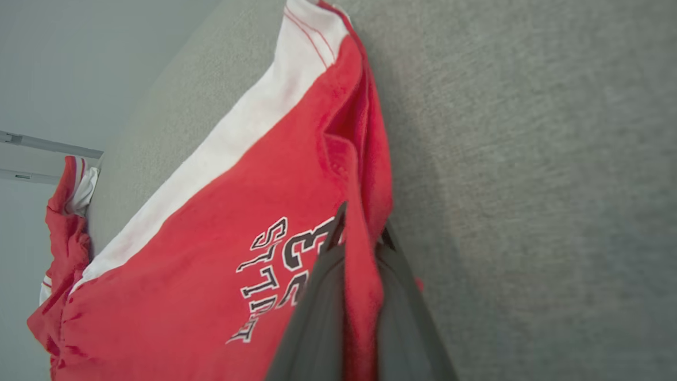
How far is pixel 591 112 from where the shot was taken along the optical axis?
68 millimetres

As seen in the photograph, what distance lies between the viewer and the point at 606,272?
6.5cm

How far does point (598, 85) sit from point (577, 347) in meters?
0.067

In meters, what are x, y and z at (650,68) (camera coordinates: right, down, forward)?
(0.076, -0.030, 0.062)

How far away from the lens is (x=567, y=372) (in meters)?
0.068

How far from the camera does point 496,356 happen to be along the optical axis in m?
0.079

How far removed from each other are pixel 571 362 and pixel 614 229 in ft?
0.115

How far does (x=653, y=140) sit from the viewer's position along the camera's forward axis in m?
0.061

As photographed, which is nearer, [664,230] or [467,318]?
[664,230]

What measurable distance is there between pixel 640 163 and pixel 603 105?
0.017m

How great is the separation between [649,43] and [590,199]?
0.134ft

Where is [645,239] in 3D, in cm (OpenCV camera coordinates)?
(7.1, 1.1, 6.1)

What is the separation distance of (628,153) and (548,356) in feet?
0.182

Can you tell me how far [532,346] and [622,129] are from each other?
61mm

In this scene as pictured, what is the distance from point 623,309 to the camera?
0.062 m

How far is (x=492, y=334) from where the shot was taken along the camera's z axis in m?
0.079

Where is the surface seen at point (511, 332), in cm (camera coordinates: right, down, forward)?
(4.8, 4.0, 7.7)

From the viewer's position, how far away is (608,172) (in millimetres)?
66

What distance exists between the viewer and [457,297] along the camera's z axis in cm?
8.3
